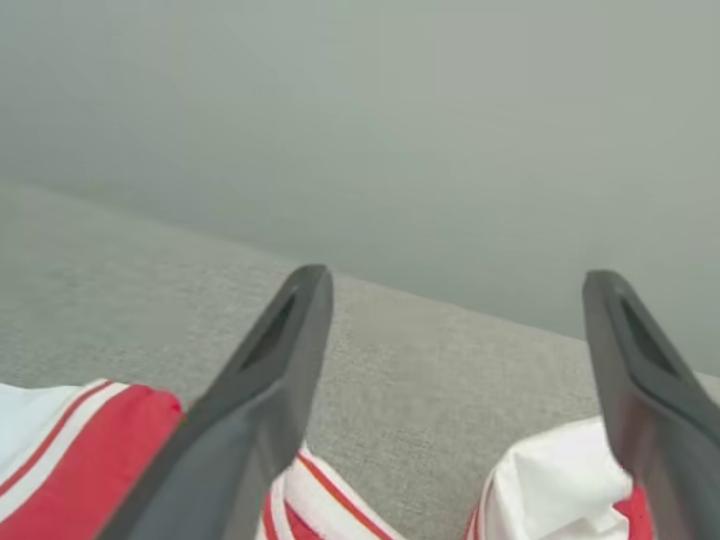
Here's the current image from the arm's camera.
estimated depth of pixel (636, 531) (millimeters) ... 227
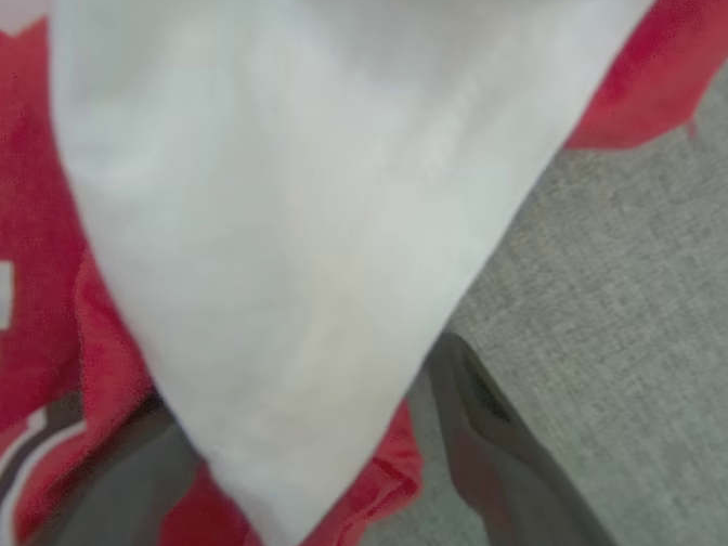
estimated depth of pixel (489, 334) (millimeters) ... 89
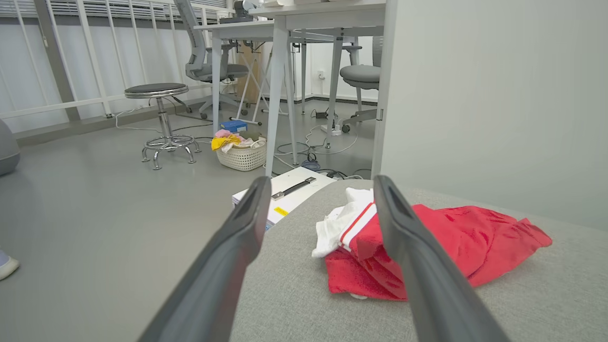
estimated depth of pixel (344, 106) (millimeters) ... 2890
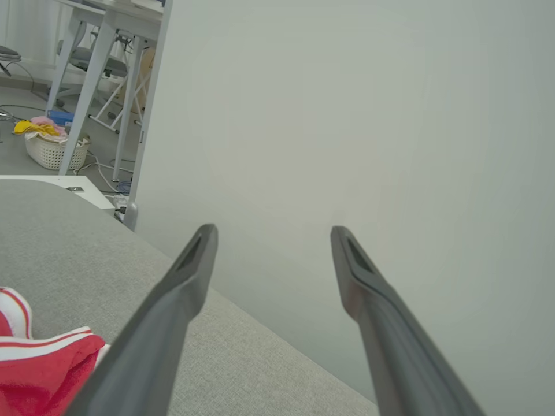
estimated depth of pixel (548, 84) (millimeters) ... 366
